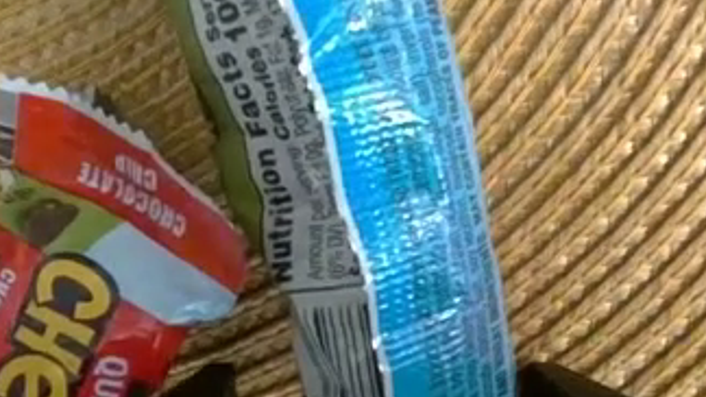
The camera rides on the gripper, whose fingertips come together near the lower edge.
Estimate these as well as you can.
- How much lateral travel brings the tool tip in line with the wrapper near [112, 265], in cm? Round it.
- Maybe 4 centimeters left.
